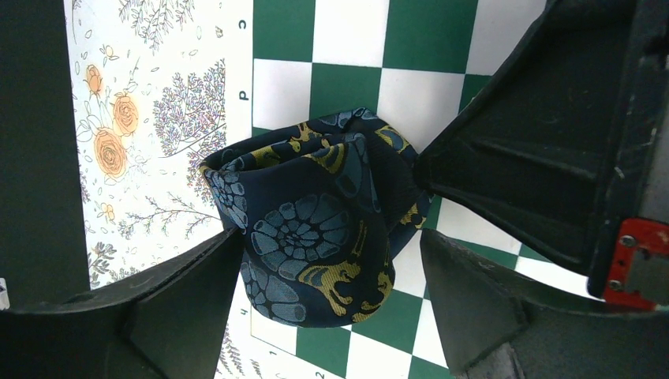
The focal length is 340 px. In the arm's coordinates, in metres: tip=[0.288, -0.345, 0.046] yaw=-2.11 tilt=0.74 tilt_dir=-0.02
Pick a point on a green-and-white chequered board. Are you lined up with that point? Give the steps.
Green-and-white chequered board: pixel (398, 57)
Spot straight below the gripper: (331, 235)
Offset right in the image ≈ 0.018 m
Offset up in the image ≈ 0.077 m
Image right, in the arm's axes = (cos(yaw), sin(yaw)) = (cos(-2.11), sin(-2.11)) = (-0.513, -0.858)
Image up, in the arm's axes = (-sin(yaw), cos(yaw)) = (0.858, -0.513)
Move = offset right * image right + offset up * image up = 0.018 * (-0.513, -0.858) + 0.077 * (0.858, -0.513) = (0.057, -0.055) m
Goal = tip + move = (0.288, -0.345) + (0.057, -0.055) = (0.345, -0.400) m
Length of the move = sqrt(0.057^2 + (-0.055)^2) = 0.079 m
Lined up (within 0.02 m)? 0.079 >= 0.02, so no
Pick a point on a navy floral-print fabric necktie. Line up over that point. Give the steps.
Navy floral-print fabric necktie: pixel (316, 193)
Spot straight below the gripper: (331, 235)
Offset right in the image ≈ 0.007 m, after correcting for the viewing angle (in raw pixels, the point is left of the landing spot)
Offset up in the image ≈ 0.026 m
Image right, in the arm's axes = (cos(yaw), sin(yaw)) = (cos(-2.11), sin(-2.11)) = (-0.513, -0.858)
Image up, in the arm's axes = (-sin(yaw), cos(yaw)) = (0.858, -0.513)
Move = offset right * image right + offset up * image up = 0.007 * (-0.513, -0.858) + 0.026 * (0.858, -0.513) = (0.019, -0.019) m
Goal = tip + move = (0.288, -0.345) + (0.019, -0.019) = (0.307, -0.364) m
Length of the move = sqrt(0.019^2 + (-0.019)^2) = 0.027 m
Already lined up (within 0.02 m)? 0.027 >= 0.02, so no
